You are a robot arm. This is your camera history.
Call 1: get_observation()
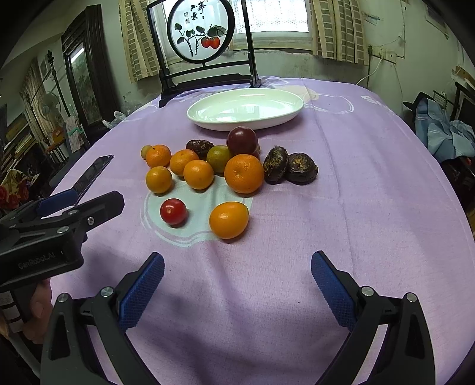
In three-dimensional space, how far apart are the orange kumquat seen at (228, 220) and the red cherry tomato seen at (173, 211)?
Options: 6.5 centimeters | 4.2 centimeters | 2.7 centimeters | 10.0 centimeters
6.5 centimeters
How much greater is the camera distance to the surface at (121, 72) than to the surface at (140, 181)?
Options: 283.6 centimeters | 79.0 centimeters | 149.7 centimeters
79.0 centimeters
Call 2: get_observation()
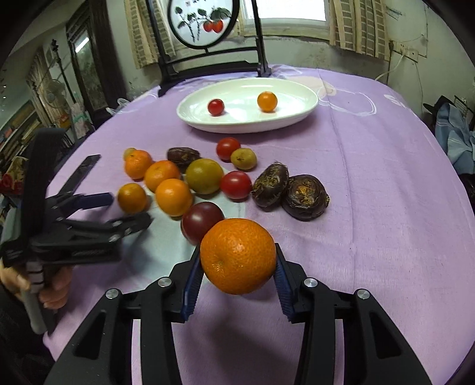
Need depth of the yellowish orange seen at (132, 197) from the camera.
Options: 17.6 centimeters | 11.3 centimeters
17.6 centimeters
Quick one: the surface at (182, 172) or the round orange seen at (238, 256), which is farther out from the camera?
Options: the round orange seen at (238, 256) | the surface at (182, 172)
the surface at (182, 172)
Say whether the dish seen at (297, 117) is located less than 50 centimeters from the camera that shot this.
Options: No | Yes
Yes
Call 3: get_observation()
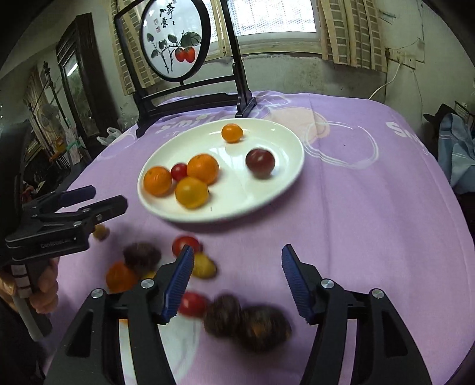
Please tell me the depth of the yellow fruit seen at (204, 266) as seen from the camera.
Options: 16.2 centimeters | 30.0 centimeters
16.2 centimeters
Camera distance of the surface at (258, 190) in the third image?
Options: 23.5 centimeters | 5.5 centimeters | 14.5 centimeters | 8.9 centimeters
23.5 centimeters
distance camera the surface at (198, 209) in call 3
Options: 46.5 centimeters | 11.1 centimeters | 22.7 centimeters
22.7 centimeters
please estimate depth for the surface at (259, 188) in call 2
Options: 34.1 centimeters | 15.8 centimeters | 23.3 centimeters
15.8 centimeters
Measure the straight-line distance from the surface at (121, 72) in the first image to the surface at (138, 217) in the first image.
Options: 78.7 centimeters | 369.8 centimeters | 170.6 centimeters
170.6 centimeters
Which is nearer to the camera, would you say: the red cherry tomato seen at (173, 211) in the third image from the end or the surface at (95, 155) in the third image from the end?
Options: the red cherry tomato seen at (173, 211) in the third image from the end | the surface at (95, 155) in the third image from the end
the red cherry tomato seen at (173, 211) in the third image from the end
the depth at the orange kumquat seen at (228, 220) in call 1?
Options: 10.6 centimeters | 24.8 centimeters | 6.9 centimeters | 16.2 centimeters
16.2 centimeters
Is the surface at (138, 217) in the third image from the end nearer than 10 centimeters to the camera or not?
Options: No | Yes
No
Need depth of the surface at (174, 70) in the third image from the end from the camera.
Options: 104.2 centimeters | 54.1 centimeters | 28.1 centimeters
104.2 centimeters
